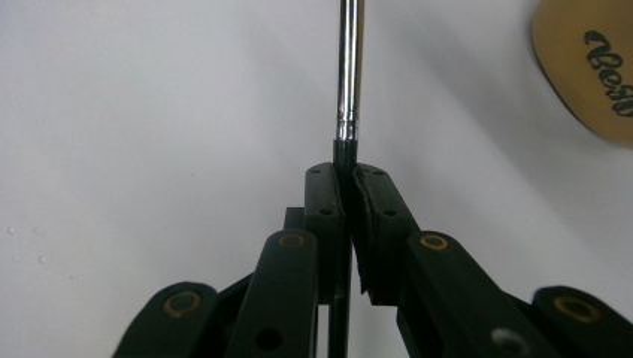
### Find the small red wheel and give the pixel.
I can't find the small red wheel in this picture.

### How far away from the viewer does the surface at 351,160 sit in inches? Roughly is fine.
About 3 in.

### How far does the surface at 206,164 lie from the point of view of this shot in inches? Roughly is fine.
About 6 in.

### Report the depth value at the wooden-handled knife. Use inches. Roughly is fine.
I can't see the wooden-handled knife here.

